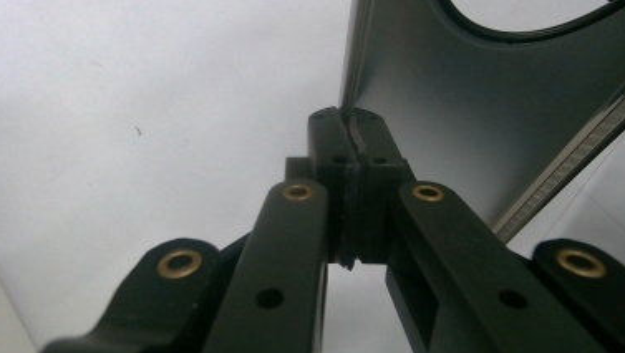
**delta depth the point at (281, 32) vs the point at (236, 146)? Give it in cm. Roughly is fine. Leave out the unit.**
5

**i need the depth for the point at (29, 231)
Give it in cm. Roughly is fine. Leave out the unit.**
18

**What's the depth to the point at (14, 209)? Give it in cm. Roughly is fine. Leave out the unit.**
19

**What distance separates the point at (445, 252) from the camera? Give it in cm. Roughly is fine. Leave out the unit.**
6

**Distance between the point at (236, 146) and the point at (29, 231) please
Give it in cm. Roughly is fine. Leave out the unit.**
11

**Of the point at (624, 199) and the point at (607, 88), which is a longer way from the camera?**
point at (624, 199)

